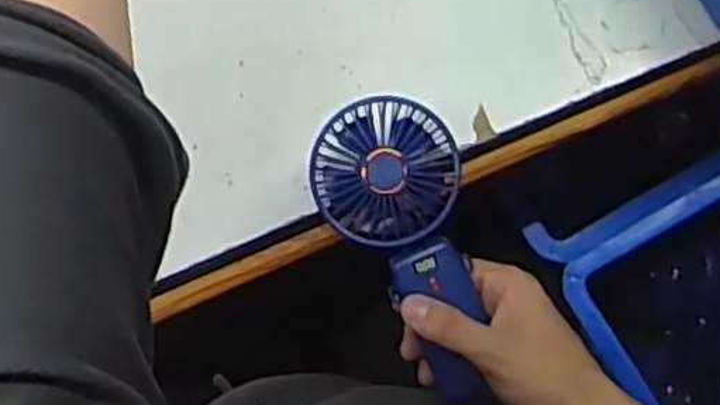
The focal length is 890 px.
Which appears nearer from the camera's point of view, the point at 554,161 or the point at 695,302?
the point at 554,161

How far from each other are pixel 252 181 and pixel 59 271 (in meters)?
0.37

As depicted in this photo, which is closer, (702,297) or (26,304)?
(26,304)

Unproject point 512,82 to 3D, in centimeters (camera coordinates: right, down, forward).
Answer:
(10.1, -7.9, 60.1)

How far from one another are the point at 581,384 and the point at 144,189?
326mm

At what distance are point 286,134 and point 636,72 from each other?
0.768 feet

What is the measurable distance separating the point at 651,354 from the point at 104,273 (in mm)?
800

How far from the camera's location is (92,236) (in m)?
0.24

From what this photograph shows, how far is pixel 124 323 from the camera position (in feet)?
0.83

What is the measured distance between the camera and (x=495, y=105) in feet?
1.96

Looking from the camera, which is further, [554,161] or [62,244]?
[554,161]

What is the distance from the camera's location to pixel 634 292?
915 mm

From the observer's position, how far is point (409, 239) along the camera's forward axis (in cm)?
52.4

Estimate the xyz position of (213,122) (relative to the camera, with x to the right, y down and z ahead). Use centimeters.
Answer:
(-9.8, -5.4, 59.6)

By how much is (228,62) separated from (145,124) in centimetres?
35.2

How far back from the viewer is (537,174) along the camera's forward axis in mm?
783

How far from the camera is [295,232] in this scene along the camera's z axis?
1.951 ft

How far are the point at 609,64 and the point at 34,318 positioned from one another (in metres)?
0.47

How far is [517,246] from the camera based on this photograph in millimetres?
791

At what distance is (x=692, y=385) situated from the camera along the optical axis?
955 mm

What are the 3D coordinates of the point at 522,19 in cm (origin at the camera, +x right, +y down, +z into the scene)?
(10.9, -12.4, 61.2)

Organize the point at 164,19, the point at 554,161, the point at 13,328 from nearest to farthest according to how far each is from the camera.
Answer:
the point at 13,328 → the point at 164,19 → the point at 554,161

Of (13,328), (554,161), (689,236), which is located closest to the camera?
(13,328)
